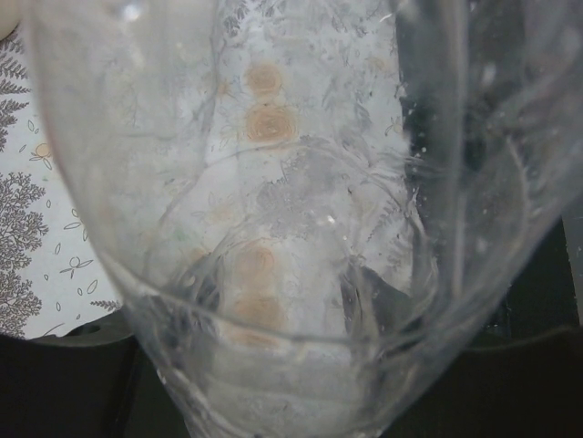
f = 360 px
Q: From where the camera is, is point [457, 265] the more distant one compared to point [565, 88]? Return a boolean.
A: False
Q: Not the pixel distance, the real one: how far is point [565, 88] from point [457, 265]? Give it in cm. Use a full sentence.
A: The 3D distance between point [565, 88] and point [457, 265] comes to 18.8 cm.
Q: Are the camera and point [156, 411] more than 5 cm apart? Return a boolean.
A: True
